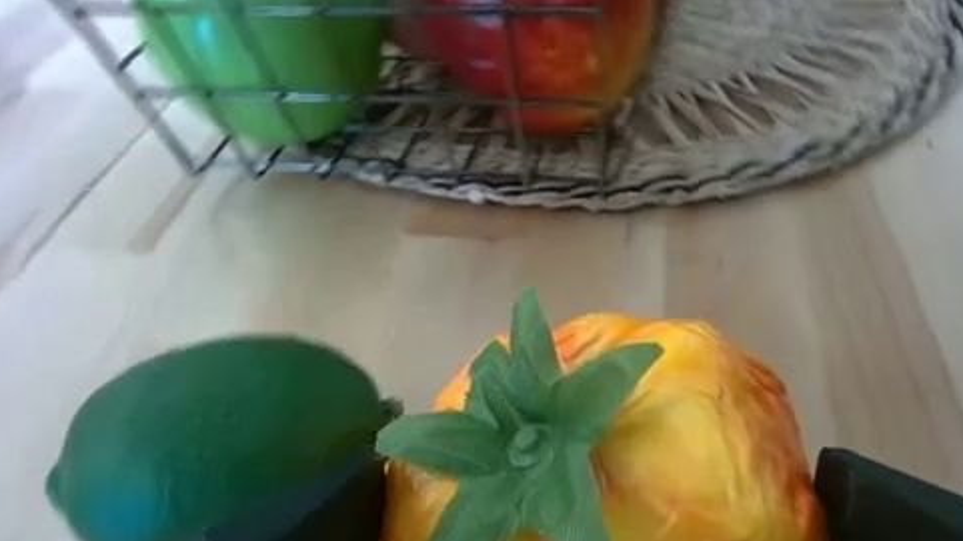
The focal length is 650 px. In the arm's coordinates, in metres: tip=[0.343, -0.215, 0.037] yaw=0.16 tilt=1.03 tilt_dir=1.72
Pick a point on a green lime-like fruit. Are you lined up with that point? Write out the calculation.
Green lime-like fruit: pixel (229, 421)
Going straight down, the gripper lands at: (604, 477)
Gap right in the picture ≈ -0.068 m
Gap up in the picture ≈ 0.012 m
Picture right, in the arm's axes = (cos(yaw), sin(yaw)) = (cos(0.16), sin(0.16)) = (0.987, 0.159)
Picture up, in the arm's axes = (-sin(yaw), cos(yaw)) = (-0.159, 0.987)
Move = gap right × picture right + gap up × picture up = -0.068 × (0.987, 0.159) + 0.012 × (-0.159, 0.987) = (-0.069, 0.001) m
Target = tip + move = (0.343, -0.215) + (-0.069, 0.001) = (0.274, -0.214) m
Length of the move = √((-0.069)² + 0.001²) = 0.069 m
Lined up (within 0.02 m)? 0.069 ≥ 0.02, so no
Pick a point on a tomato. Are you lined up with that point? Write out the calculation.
Tomato: pixel (575, 67)
Going straight down, the gripper lands at: (604, 477)
Gap right in the picture ≈ 0.000 m
Gap up in the picture ≈ 0.150 m
Picture right, in the arm's axes = (cos(yaw), sin(yaw)) = (cos(0.16), sin(0.16)) = (0.987, 0.159)
Picture up, in the arm's axes = (-sin(yaw), cos(yaw)) = (-0.159, 0.987)
Move = gap right × picture right + gap up × picture up = 0.000 × (0.987, 0.159) + 0.150 × (-0.159, 0.987) = (-0.024, 0.148) m
Target = tip + move = (0.343, -0.215) + (-0.024, 0.148) = (0.319, -0.067) m
Length of the move = √((-0.024)² + 0.148²) = 0.150 m
Lined up (within 0.02 m)? 0.150 ≥ 0.02, so no
